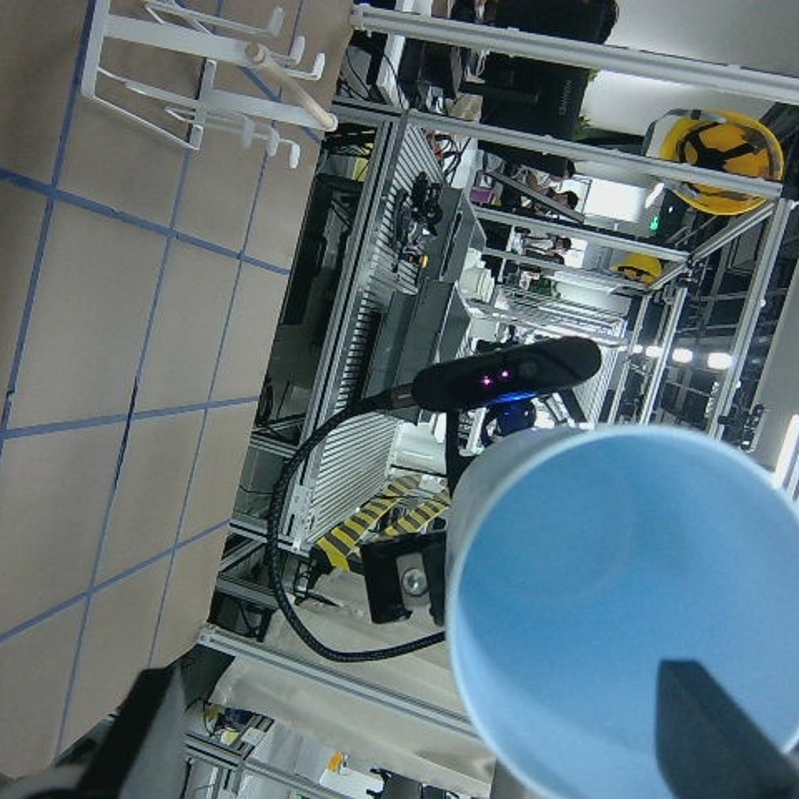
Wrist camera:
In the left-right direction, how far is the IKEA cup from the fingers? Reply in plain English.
About 8.3 cm right.
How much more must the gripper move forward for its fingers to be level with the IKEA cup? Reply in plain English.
Approx. 12.7 cm.
